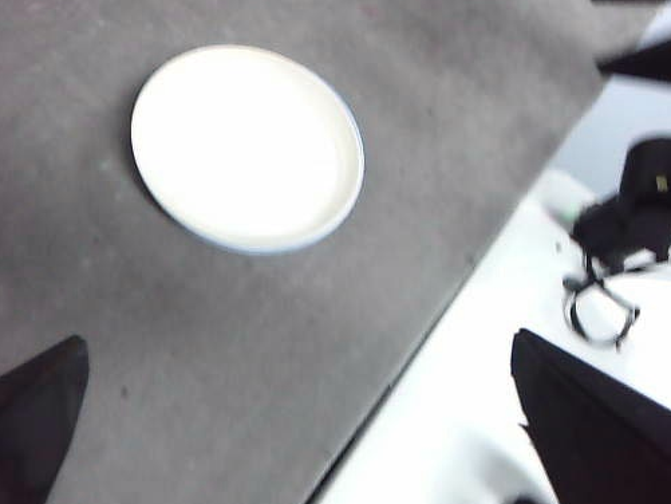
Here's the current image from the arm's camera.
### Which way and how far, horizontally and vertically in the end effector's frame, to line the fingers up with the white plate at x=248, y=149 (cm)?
left by 5.0 and down by 7.5

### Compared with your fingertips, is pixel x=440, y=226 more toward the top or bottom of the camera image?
top

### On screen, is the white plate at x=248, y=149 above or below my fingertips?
above

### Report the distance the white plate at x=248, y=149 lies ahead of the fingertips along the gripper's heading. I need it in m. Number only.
0.425

